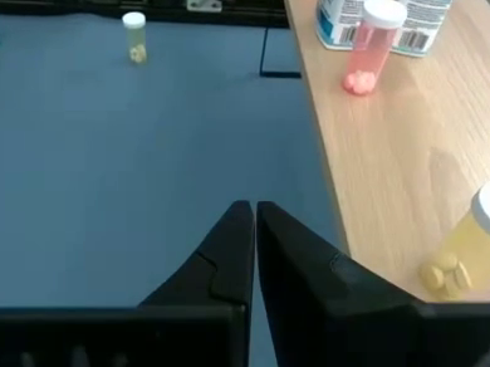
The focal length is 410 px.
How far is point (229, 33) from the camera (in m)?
0.601
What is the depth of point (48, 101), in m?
0.485
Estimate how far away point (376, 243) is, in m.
0.209
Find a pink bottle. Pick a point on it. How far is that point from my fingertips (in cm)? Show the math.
Where the fingertips would meet: pixel (263, 223), depth ≈ 10.9 cm
Pink bottle: pixel (383, 18), depth ≈ 24.4 cm
Ahead = object depth − fingertip depth = 24.4 − 10.9 = 13.5 cm
Right of the fingertips ≈ 8.5 cm
Down from the fingertips ≈ -9.9 cm
Distance = √(ahead² + right² + down²) = √(13.5² + 8.5² + (-9.9)²) = 18.8 cm
